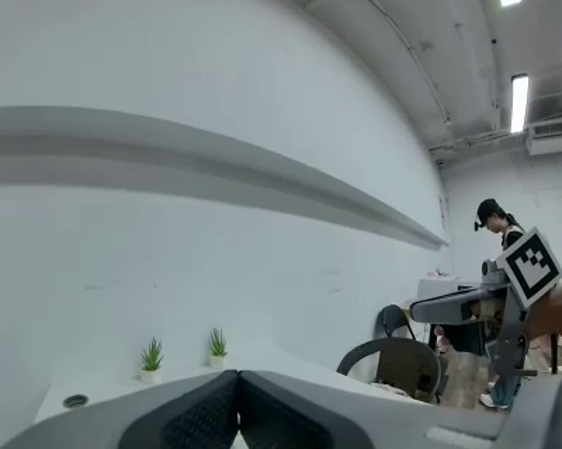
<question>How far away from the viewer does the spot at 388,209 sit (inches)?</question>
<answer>It's roughly 60.7 inches from the lens.</answer>
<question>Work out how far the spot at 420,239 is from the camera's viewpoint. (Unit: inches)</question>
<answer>I'd say 102.6 inches.</answer>
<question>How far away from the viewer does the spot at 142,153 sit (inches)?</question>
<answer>The camera is 23.4 inches from the spot at 142,153.</answer>
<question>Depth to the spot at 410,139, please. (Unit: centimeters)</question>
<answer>About 256.7 centimeters.</answer>
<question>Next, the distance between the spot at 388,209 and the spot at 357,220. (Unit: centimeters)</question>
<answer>approx 32.2 centimeters</answer>
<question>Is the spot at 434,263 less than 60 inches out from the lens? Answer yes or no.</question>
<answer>no</answer>
